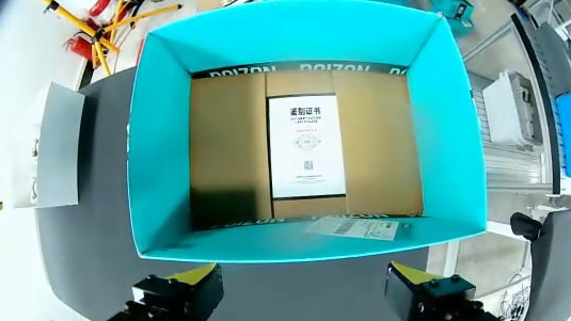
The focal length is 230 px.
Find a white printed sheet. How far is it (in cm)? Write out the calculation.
Pixel: (305, 148)
Opposite edges: (302, 95), (309, 197)
Span in the image = √((309 − 302)² + (197 − 95)²) = 102 px
Real span ≈ 16.7 cm
Distance from the camera = focal length × real span ÷ span in the image = 230 × 16.7 ÷ 102 = 37.7 cm
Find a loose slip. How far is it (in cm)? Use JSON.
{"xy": [353, 226], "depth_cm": 26.8}
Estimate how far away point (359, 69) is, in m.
0.335
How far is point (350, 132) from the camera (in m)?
0.347
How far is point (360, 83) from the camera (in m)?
0.343
